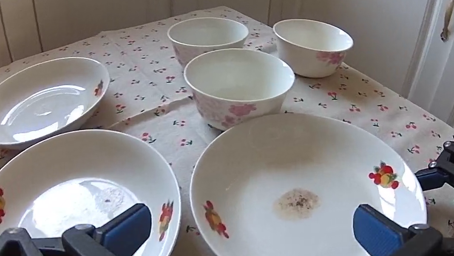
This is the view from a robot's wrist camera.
(1) Does the width of the brown stain exceed 0.61 inches? (yes/no)
Solution: Yes.
(2) How far from the brown stain located at (x=295, y=204) is the pink-flowered bowl located at (x=236, y=87)?
Solution: Approx. 6.5 inches.
(3) So how far away from us is the pink-flowered bowl located at (x=236, y=87) in this picture?
Solution: Approx. 14.3 inches.
